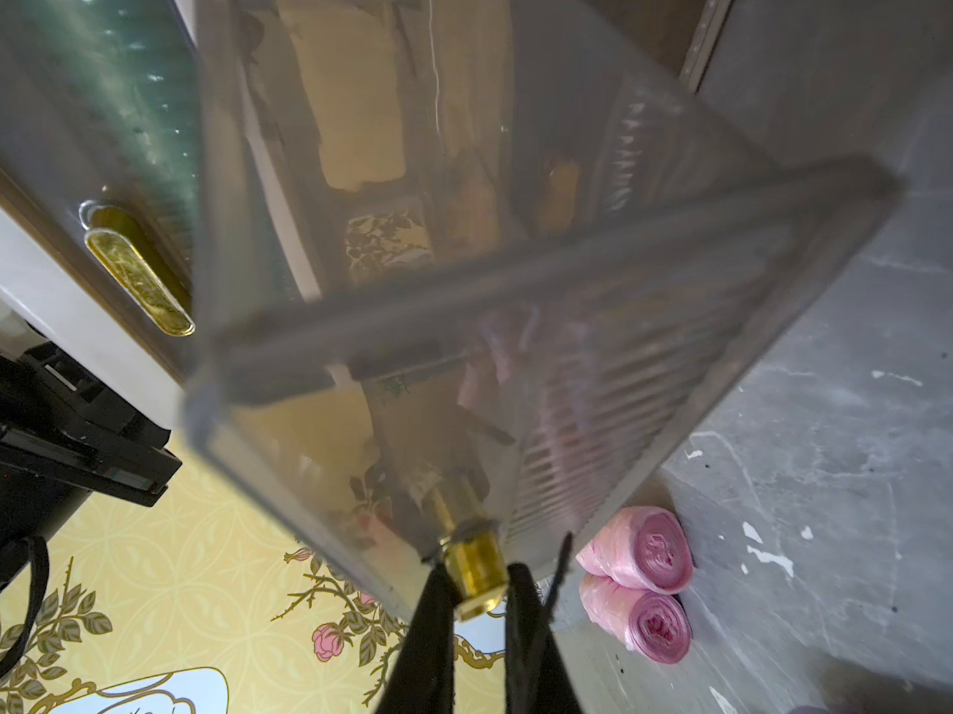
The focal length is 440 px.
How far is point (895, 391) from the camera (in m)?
0.121
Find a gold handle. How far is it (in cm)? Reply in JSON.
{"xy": [118, 241], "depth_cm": 13.7}
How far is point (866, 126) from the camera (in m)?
0.114
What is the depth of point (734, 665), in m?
0.219
